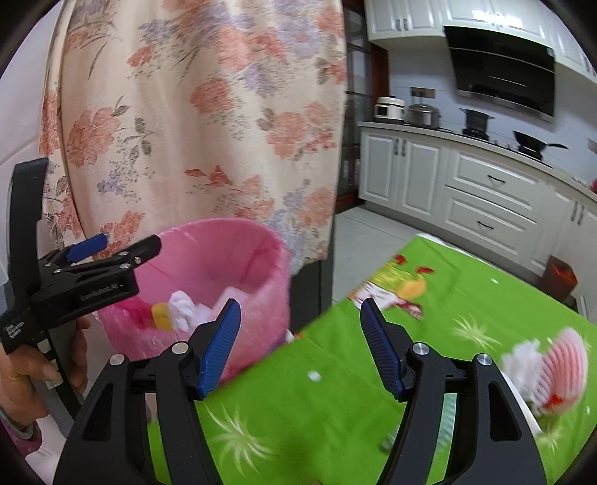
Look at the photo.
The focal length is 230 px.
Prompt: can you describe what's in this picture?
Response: a wide-angle view of a kitchen with white cabinets, a green covered table with some crumpled bits on it, a pink-lined bin by a curtain, and a hand holding another black gripper on the left.

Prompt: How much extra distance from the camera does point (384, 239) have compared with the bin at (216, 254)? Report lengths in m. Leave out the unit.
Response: 1.238

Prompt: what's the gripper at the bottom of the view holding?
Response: nothing, its jaws are open and empty

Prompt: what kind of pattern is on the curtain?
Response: a floral print

